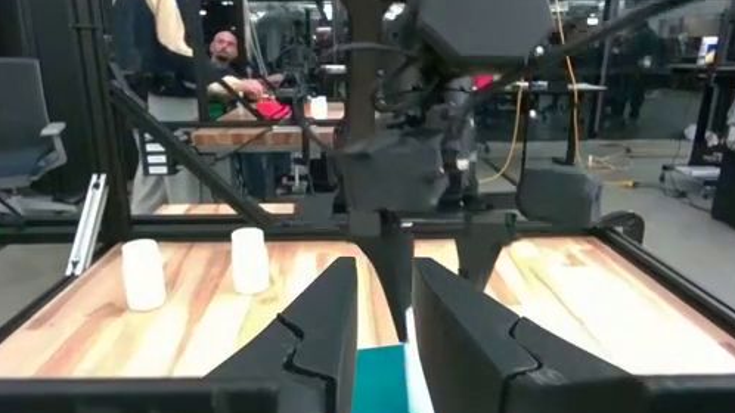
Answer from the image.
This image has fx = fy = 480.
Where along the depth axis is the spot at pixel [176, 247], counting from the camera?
69.5 centimeters
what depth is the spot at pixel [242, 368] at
6.0 centimeters
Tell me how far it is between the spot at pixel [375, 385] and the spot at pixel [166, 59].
187.9 centimeters
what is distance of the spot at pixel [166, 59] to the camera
188.6 centimeters
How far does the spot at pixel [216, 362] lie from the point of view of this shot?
44.1 centimeters
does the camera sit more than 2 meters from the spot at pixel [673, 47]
Yes
